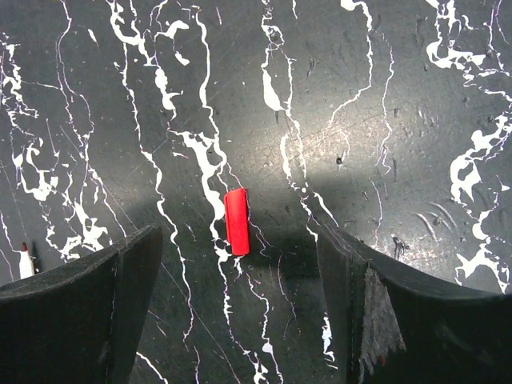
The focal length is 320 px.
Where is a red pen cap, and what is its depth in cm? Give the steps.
Position in the image: (235, 199)
Opposite edges: (234, 190), (238, 255)
Apparent size = sqrt((238 - 234)^2 + (255 - 190)^2) = 65 px
True size: about 4.1 cm
Depth = focal length * true size / apparent size = 320 * 4.1 / 65 = 20.2 cm
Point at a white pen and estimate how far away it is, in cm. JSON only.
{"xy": [26, 260], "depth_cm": 23.2}
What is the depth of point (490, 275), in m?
0.18
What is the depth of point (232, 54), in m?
0.20
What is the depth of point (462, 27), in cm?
17.7
